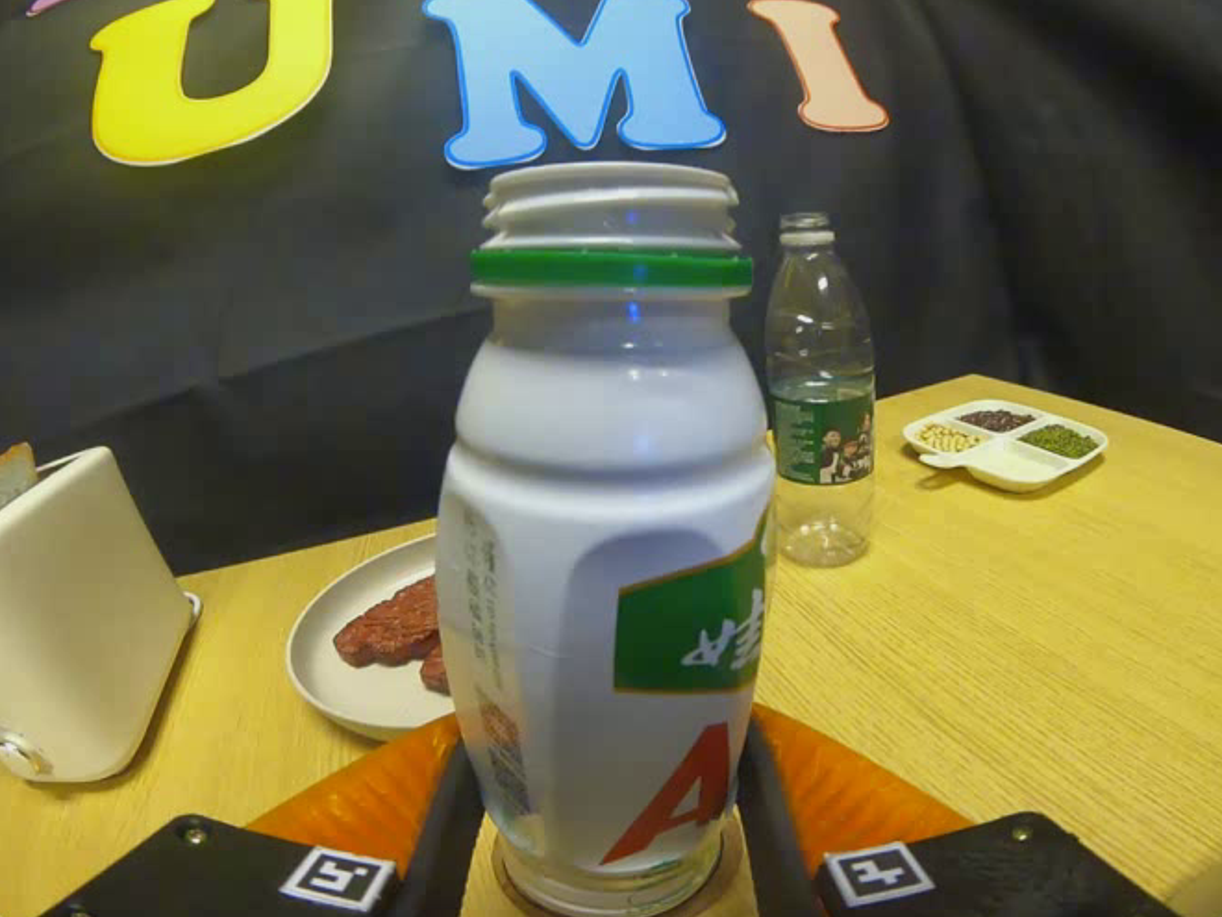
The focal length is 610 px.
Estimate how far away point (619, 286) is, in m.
0.069
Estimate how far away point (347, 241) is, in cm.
48.5
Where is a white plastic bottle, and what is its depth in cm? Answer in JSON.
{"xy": [608, 462], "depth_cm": 7.4}
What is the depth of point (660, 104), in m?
0.576
